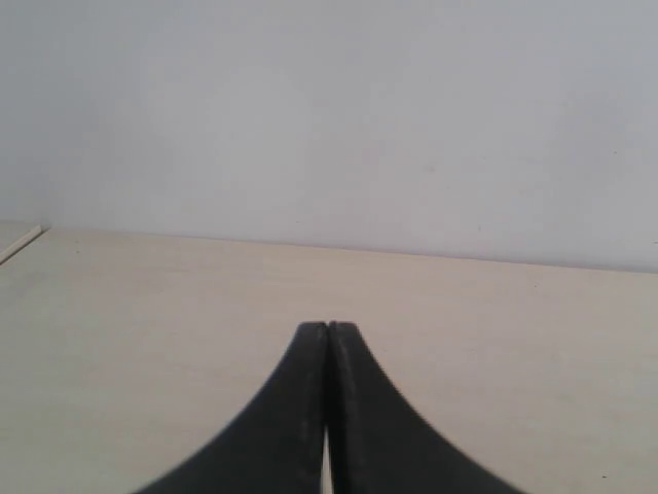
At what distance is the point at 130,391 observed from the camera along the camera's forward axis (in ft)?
1.419

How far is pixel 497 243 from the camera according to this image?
0.718 metres

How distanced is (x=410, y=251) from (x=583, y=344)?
0.255 metres

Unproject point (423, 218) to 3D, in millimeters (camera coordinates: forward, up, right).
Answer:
(702, 8, 133)

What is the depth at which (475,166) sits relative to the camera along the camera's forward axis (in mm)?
662

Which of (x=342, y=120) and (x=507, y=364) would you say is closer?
(x=507, y=364)

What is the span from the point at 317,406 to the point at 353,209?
619 mm

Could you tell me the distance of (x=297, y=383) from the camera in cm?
8.7

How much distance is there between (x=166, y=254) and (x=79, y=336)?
0.186 metres

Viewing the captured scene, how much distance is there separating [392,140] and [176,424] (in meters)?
0.414

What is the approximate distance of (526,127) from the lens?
2.084ft

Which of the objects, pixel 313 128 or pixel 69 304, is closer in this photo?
pixel 69 304

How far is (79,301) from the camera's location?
55.5cm

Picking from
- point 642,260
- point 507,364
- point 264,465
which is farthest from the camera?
point 642,260

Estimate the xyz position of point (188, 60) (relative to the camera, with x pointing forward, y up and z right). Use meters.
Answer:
(0.607, 0.195, -0.165)

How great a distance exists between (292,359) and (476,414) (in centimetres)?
39.0

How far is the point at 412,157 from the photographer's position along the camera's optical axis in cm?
65.9

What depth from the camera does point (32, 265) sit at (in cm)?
62.3

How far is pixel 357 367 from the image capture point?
9.3cm

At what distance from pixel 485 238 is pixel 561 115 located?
18.7 centimetres

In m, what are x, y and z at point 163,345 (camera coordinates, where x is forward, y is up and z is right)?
(0.493, -0.117, -0.158)

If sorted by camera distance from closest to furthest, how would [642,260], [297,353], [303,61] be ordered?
1. [297,353]
2. [303,61]
3. [642,260]

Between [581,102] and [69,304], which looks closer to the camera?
[69,304]
